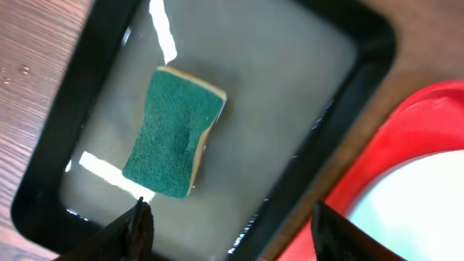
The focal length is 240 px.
- How far off is the green sponge at pixel 174,130 from whoever took this picture, in inches?
- The camera is 6.8 inches from the green sponge at pixel 174,130.
- remaining end effector advance to the black tray at pixel 362,43, in inches?
- Looks like 4.6 inches.
- Lateral offset, tool tip to the black tray at pixel 362,43, in inches?
- Looks like 3.9 inches to the right.
- With respect to the gripper, is the green sponge at pixel 174,130 located on the left or on the right?
- Left, judging by the image.
- As seen by the hand camera, should the hand move up or down to line up on the black tray at pixel 362,43?
- Up, toward the black tray at pixel 362,43.
